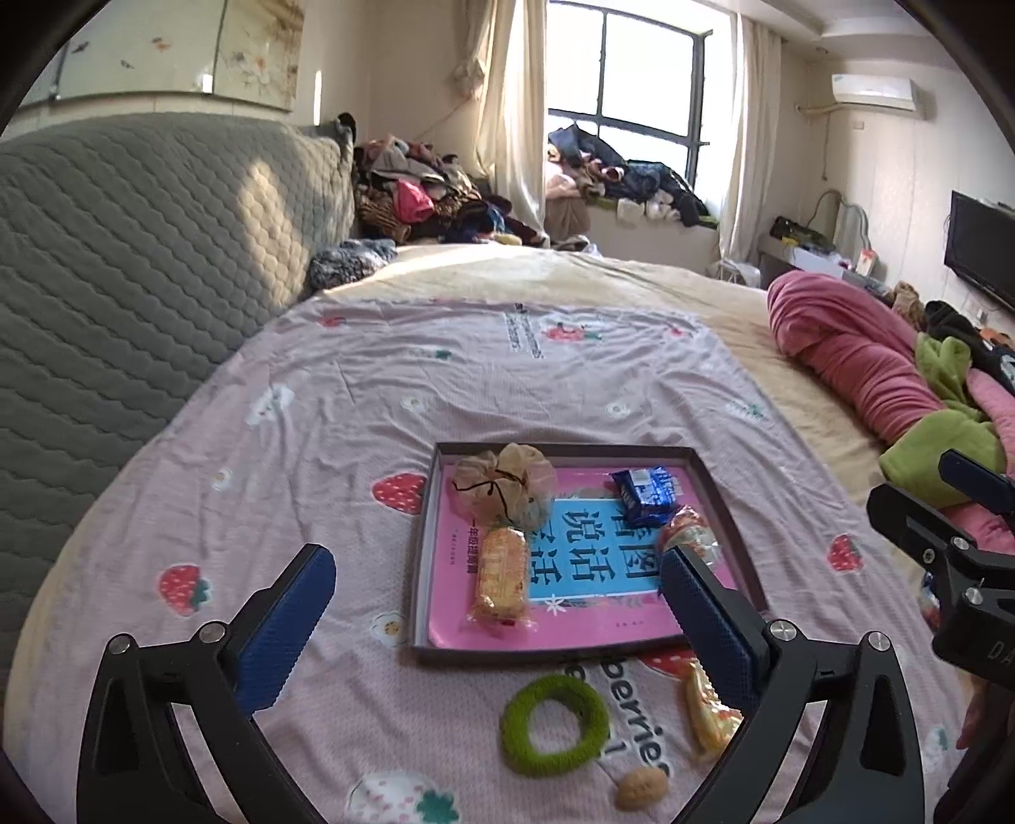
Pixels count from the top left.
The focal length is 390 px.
**is the yellow biscuit pack @ (502, 573) over 5 centimetres wide
Return JSON.**
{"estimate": false}

**Tell which is farther away: the dark-rimmed tray @ (424, 557) or the blue snack packet @ (647, 490). Return JSON.**
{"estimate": "blue snack packet"}

**Which is at a greater distance from the camera, the yellow biscuit pack @ (502, 573) or the sheet @ (444, 380)? Return JSON.**
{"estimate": "sheet"}

**Tell me the distance between the camera and the yellow snack packet @ (710, 710). Report lengths in cm. Return JSON.**
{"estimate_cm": 19.8}

